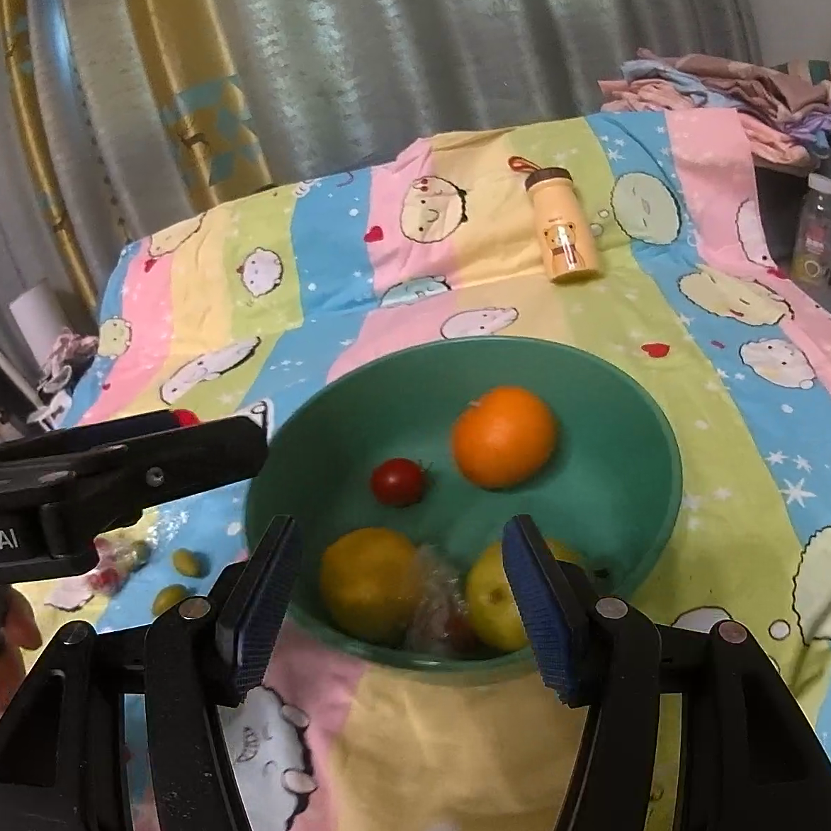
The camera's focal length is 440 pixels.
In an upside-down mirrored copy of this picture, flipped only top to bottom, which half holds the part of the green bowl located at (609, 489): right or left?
Right.
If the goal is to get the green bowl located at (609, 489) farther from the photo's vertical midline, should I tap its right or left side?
Left.
